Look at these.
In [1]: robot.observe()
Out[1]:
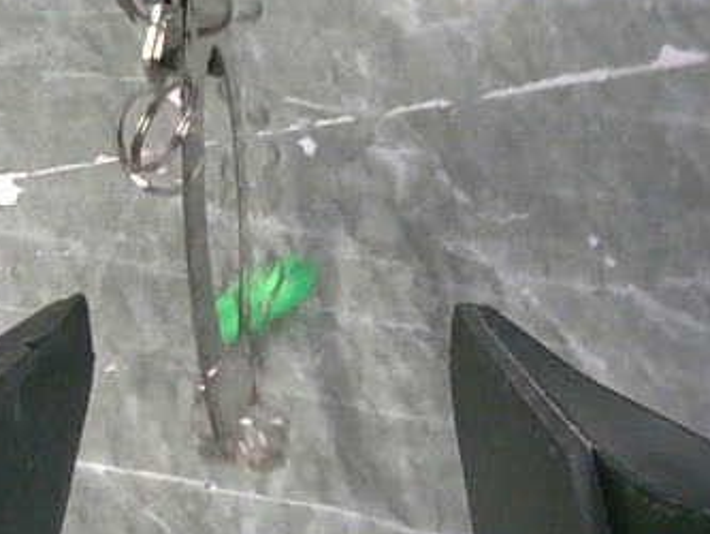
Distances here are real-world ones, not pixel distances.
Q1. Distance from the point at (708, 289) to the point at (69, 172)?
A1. Approx. 10.3 in

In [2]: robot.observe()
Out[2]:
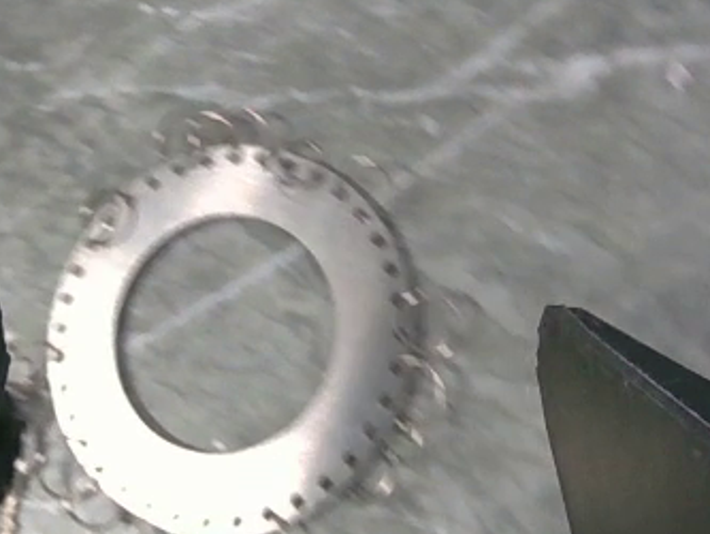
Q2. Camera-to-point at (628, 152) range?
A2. Approx. 12.4 in

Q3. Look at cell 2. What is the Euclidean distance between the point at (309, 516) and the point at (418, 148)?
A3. Approx. 5.2 in

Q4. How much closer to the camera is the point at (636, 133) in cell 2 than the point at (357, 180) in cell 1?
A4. 2.5 in

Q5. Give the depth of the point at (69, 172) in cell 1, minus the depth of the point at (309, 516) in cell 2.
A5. 2.1 in

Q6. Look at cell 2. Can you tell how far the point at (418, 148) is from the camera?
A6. Approx. 13.1 in

